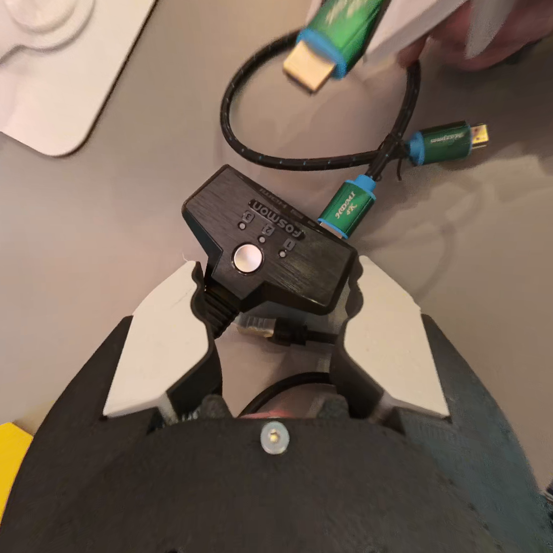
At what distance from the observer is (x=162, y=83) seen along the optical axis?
0.185 m

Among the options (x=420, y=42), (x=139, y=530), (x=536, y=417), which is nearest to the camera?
(x=139, y=530)

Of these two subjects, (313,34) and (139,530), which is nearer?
(139,530)

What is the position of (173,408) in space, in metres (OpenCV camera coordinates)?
(-0.028, 0.036, 0.063)

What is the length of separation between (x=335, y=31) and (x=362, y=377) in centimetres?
9.9

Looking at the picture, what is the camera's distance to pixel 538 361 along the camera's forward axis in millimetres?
148

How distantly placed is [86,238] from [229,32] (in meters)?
0.198

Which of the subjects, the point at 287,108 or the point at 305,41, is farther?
the point at 287,108

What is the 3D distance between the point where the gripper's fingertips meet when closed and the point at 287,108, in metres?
0.120

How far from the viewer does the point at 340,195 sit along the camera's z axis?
13.1cm

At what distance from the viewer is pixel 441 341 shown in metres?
0.075

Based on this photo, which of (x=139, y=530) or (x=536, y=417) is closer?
(x=139, y=530)

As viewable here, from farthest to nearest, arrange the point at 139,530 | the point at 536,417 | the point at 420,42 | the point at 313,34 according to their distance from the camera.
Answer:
1. the point at 536,417
2. the point at 420,42
3. the point at 313,34
4. the point at 139,530

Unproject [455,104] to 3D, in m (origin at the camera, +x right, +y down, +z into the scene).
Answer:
(0.124, -0.119, 0.161)

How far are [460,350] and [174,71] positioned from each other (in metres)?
0.295

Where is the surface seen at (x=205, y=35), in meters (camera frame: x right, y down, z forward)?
(-0.056, -0.190, 0.183)

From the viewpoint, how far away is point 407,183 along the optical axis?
0.532ft

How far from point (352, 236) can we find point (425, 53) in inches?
5.48

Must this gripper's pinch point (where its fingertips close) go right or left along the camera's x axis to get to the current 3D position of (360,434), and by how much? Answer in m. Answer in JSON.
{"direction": "right", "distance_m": 0.018}

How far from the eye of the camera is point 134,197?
0.184 metres

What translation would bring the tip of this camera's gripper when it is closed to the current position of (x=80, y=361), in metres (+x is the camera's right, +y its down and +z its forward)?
(-0.154, 0.078, 0.040)

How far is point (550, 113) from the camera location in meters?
0.154

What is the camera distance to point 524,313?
0.150 m

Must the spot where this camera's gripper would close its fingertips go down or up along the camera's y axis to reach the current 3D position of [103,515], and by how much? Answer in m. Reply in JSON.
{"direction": "down", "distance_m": 0.051}

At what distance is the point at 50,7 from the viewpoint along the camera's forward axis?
0.185 metres

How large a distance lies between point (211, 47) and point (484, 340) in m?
0.291

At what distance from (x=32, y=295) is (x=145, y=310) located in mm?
181
